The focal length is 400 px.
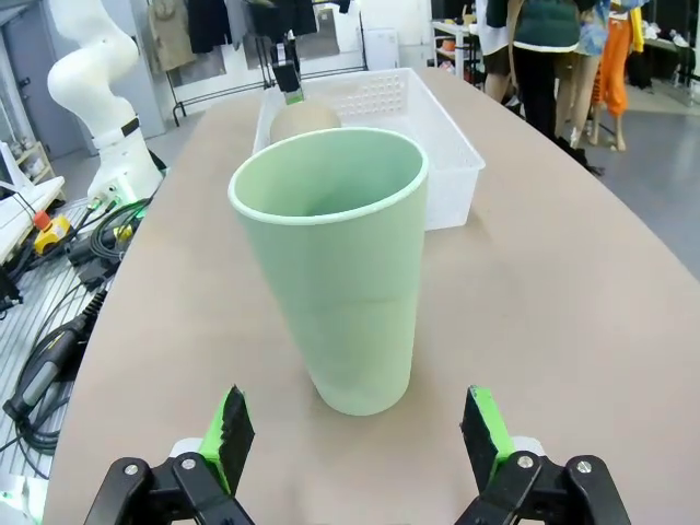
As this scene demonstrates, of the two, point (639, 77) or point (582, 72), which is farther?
point (639, 77)

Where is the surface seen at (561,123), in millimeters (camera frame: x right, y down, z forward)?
(1200, -895, 1959)

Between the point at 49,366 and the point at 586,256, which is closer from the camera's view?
the point at 586,256

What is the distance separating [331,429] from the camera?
244 mm

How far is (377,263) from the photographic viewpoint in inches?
5.92

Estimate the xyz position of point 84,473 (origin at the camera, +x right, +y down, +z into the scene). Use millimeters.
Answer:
(-199, 144, 222)

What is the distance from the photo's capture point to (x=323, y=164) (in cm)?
19.4

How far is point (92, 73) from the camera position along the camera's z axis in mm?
570

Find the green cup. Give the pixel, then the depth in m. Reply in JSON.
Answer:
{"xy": [334, 263], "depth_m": 0.145}

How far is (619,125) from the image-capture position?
86.18 inches

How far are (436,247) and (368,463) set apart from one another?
0.21m

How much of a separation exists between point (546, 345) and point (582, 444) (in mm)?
83

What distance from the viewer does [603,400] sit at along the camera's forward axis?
227 millimetres

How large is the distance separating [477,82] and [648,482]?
2.93 metres

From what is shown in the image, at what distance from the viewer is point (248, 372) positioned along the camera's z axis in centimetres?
28.5

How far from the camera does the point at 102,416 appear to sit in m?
0.26

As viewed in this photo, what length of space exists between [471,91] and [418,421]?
2.268ft

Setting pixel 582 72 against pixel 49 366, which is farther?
pixel 582 72
